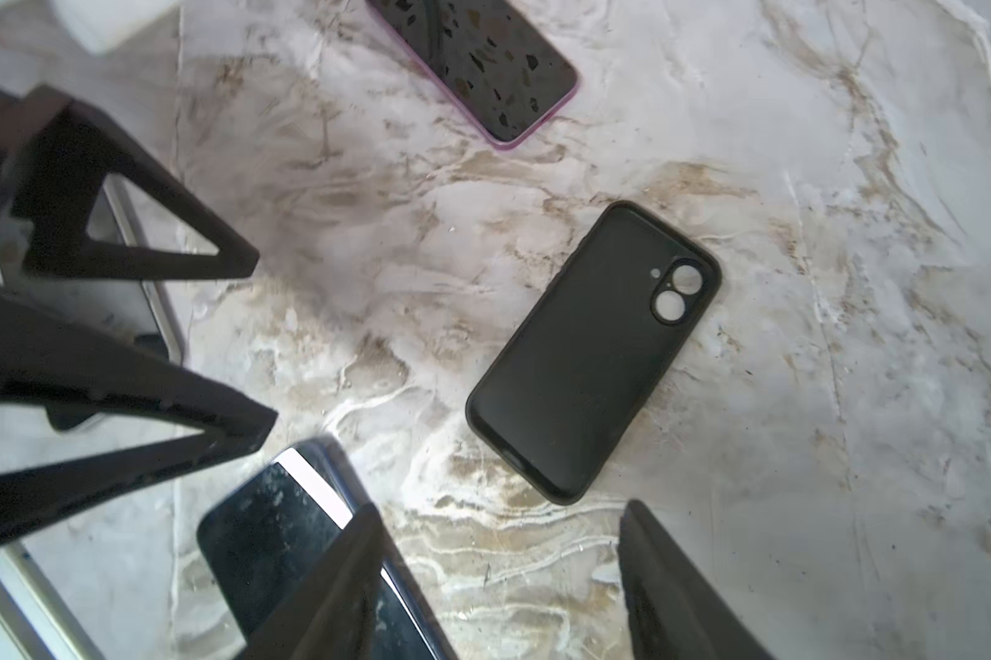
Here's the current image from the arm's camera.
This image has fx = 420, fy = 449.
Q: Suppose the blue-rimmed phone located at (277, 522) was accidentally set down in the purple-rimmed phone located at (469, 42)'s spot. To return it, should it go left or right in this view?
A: Left.
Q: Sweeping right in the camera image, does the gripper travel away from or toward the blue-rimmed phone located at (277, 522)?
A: Away from.
